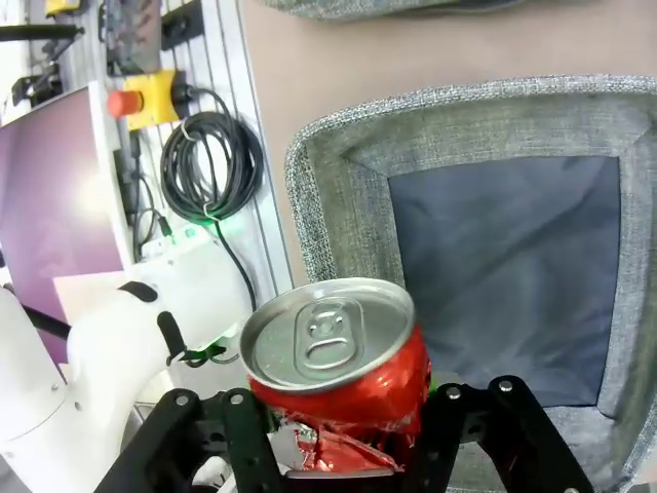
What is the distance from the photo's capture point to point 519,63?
19.1 centimetres

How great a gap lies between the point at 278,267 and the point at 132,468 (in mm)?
424

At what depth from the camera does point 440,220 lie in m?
0.243

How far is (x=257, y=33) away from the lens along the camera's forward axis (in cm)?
25.0

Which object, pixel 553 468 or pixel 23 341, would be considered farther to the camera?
pixel 23 341

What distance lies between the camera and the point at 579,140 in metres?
0.182

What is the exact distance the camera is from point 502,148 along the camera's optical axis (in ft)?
0.680

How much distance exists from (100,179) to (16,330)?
34.5cm

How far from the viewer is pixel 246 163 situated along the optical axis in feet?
1.455

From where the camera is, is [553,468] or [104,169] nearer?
[553,468]

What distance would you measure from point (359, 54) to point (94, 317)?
354 millimetres

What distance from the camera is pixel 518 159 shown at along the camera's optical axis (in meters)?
0.207

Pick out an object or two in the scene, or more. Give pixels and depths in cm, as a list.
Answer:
- red can (335,349): 11.0 cm

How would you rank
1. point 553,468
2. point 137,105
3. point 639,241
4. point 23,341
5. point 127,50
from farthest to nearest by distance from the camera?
point 137,105
point 127,50
point 23,341
point 639,241
point 553,468

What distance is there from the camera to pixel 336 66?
0.239m

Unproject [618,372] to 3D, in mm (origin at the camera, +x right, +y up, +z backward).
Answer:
(223, -91, -216)

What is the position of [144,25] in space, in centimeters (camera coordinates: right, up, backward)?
(-22.9, 28.4, -36.0)

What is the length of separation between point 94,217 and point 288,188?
1.676ft
